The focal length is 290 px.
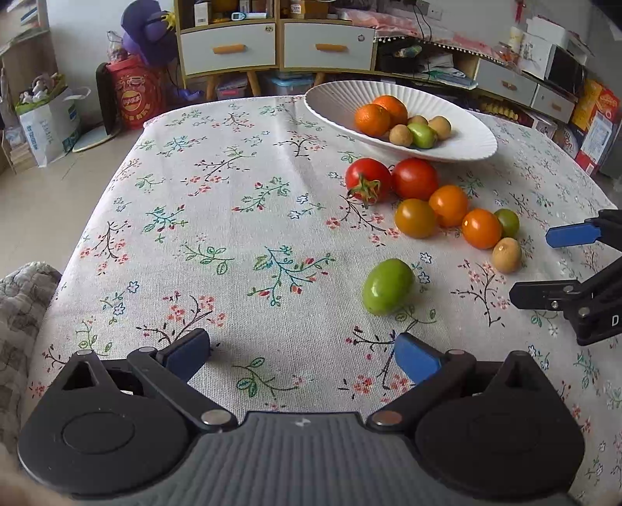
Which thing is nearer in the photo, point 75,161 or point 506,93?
point 75,161

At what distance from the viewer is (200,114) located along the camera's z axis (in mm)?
330

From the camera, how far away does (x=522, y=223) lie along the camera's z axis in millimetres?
219

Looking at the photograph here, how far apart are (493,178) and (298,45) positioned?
0.981 m

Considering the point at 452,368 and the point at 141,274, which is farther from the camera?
the point at 141,274

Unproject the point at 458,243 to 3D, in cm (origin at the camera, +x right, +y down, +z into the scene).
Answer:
(11.9, -1.8, 19.9)

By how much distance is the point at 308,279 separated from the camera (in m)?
0.176

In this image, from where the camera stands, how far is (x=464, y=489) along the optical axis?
0.112 ft

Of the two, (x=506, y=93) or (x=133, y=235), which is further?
(x=506, y=93)

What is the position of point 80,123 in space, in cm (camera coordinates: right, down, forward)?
(-110.8, -71.3, 99.3)

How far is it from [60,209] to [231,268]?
3.239 feet

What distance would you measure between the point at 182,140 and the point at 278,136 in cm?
11.2

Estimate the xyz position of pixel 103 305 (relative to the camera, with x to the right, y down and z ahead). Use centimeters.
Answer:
(-13.0, 2.5, 15.7)

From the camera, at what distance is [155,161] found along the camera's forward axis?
261 millimetres

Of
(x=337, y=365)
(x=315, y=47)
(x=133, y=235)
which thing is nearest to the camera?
(x=337, y=365)

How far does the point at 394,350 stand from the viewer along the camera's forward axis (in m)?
0.137

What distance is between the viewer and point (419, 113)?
0.306 metres

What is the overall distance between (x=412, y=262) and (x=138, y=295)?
0.181 metres

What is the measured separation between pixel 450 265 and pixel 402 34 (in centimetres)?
117.2

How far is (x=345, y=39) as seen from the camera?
85.5 centimetres

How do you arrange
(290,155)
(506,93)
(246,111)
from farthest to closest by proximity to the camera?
(506,93) > (246,111) > (290,155)

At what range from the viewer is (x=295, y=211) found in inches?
8.38

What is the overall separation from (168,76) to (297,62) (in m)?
0.577
